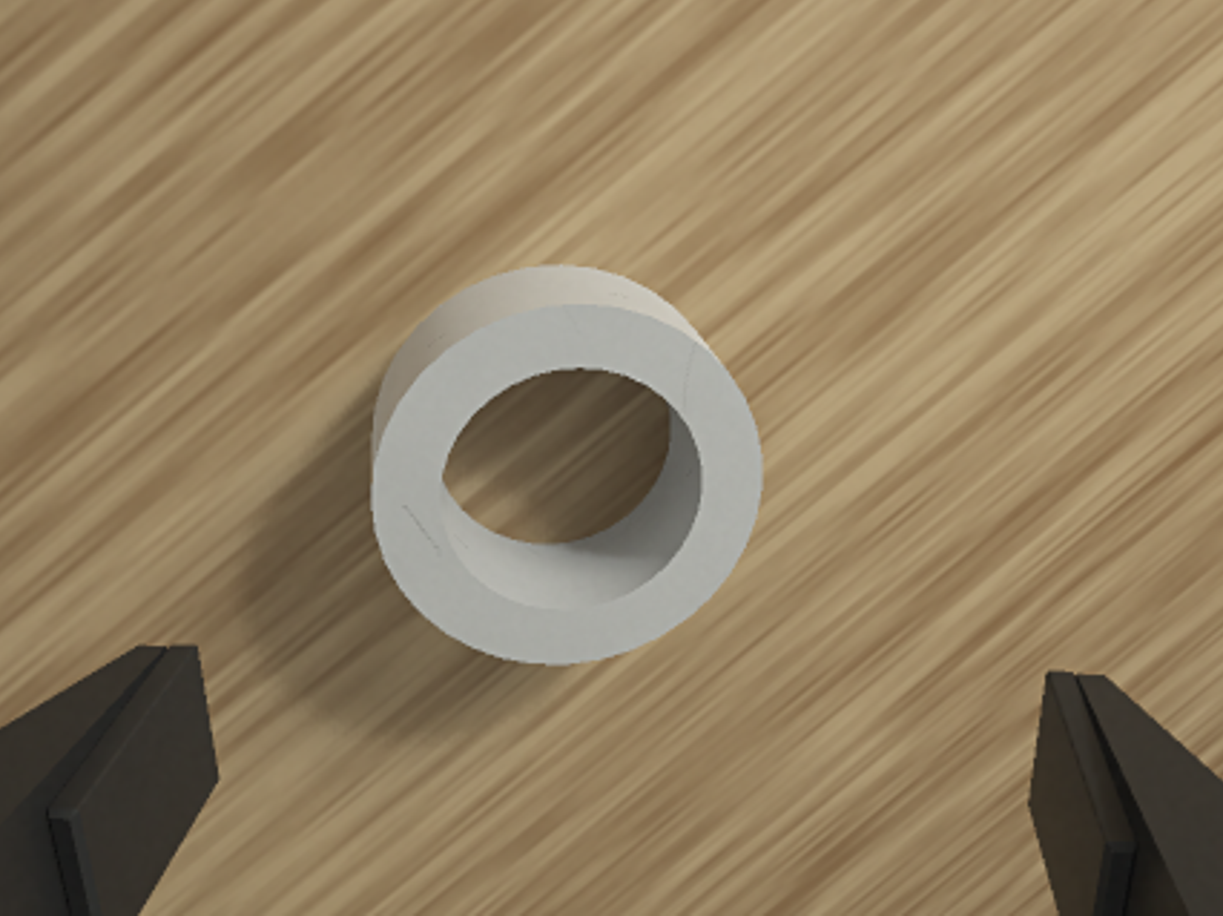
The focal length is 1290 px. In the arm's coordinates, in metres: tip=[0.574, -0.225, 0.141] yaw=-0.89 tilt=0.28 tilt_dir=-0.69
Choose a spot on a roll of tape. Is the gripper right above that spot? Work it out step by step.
Roll of tape: at (607, 567)
Going straight down, the gripper lands at: (532, 431)
Offset right in the picture ≈ 0.007 m
Offset up in the picture ≈ -0.016 m
Picture right, in the arm's axes = (cos(yaw), sin(yaw)) = (cos(-0.89), sin(-0.89)) = (0.629, -0.777)
Picture up, in the arm's axes = (-sin(yaw), cos(yaw)) = (0.777, 0.629)
Move = offset right × picture right + offset up × picture up = 0.007 × (0.629, -0.777) + (-0.016) × (0.777, 0.629) = (-0.008, -0.016) m
Target = tip + move = (0.574, -0.225) + (-0.008, -0.016) = (0.566, -0.241) m
Length of the move = √((-0.008)² + (-0.016)²) = 0.018 m
Lined up (within 0.02 m)? 0.018 < 0.02, so yes
